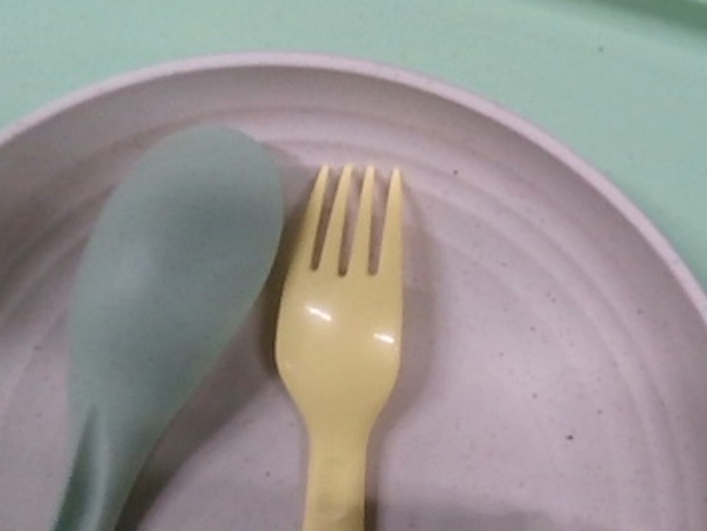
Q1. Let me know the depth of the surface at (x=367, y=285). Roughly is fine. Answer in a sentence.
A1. Measured from the camera, the surface at (x=367, y=285) is 16 centimetres away.

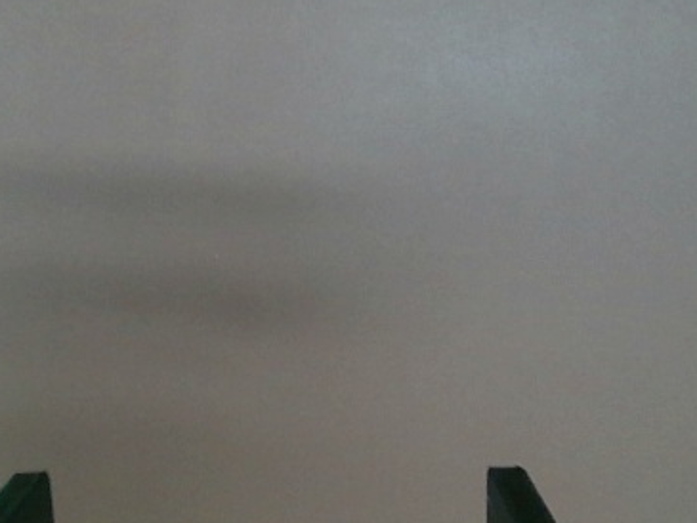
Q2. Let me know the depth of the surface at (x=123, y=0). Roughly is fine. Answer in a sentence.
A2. Measured from the camera, the surface at (x=123, y=0) is 56 centimetres away.

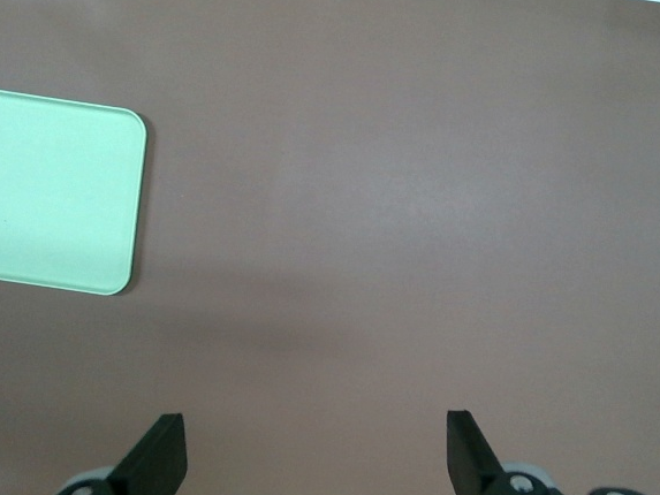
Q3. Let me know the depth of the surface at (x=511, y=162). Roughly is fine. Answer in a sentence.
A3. Measured from the camera, the surface at (x=511, y=162) is 62 centimetres away.

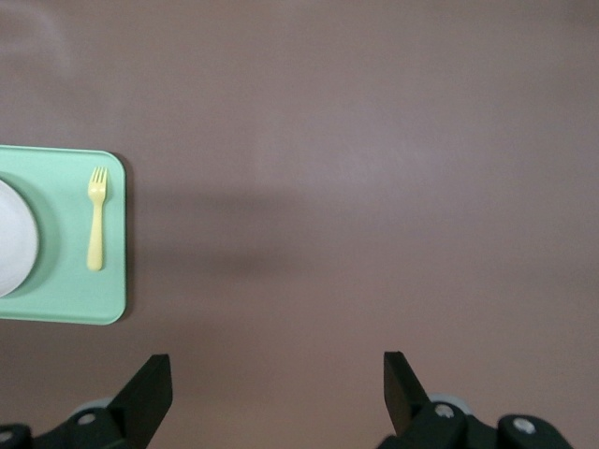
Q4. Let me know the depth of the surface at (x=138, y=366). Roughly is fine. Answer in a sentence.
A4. Measured from the camera, the surface at (x=138, y=366) is 58 centimetres away.

